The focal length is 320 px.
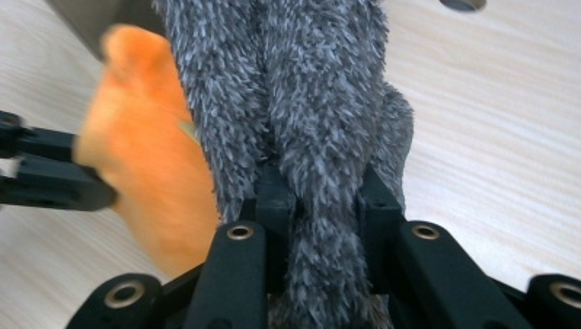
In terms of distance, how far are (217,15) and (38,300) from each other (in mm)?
211

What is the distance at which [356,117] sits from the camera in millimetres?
83

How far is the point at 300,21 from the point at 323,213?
54mm

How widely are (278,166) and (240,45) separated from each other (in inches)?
1.46

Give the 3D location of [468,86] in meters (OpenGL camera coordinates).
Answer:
(0.152, 0.067, -0.271)

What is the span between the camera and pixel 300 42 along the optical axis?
87 millimetres

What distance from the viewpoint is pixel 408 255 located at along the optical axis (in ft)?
0.213

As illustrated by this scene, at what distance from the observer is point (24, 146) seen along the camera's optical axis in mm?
135

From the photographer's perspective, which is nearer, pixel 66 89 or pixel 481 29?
pixel 66 89

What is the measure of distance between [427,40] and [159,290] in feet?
1.048

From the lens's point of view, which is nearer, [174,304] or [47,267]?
[174,304]

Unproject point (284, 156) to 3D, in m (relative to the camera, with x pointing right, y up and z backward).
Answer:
(-0.002, 0.002, -0.084)

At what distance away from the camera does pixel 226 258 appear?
0.203 ft

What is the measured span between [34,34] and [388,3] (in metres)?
0.361

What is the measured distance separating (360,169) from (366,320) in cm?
3.6

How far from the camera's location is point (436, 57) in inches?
11.34

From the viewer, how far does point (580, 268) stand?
0.197 m

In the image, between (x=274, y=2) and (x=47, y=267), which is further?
(x=47, y=267)

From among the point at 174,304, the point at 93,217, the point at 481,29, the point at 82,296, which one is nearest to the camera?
the point at 174,304

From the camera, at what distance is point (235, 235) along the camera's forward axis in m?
0.071

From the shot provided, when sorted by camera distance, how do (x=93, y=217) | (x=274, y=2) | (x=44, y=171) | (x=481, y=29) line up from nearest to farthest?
1. (x=274, y=2)
2. (x=44, y=171)
3. (x=93, y=217)
4. (x=481, y=29)

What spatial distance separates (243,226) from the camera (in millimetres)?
72

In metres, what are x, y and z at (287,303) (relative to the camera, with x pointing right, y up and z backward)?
(-0.001, -0.033, -0.074)
